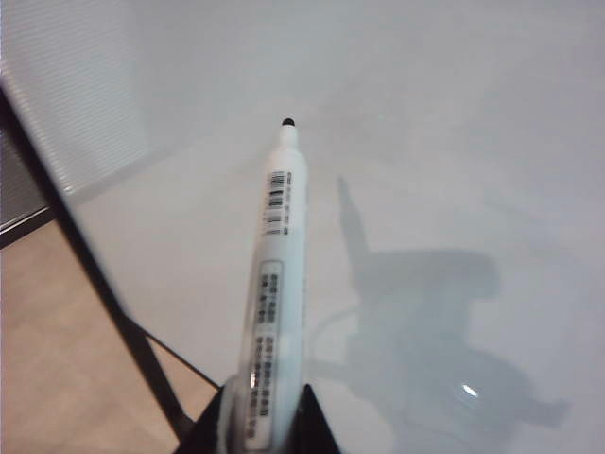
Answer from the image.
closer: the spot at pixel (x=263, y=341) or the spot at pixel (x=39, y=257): The spot at pixel (x=263, y=341)
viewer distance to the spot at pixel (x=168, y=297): 61 cm
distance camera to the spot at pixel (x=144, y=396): 150 cm
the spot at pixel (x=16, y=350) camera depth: 171 cm
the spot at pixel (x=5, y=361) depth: 166 cm
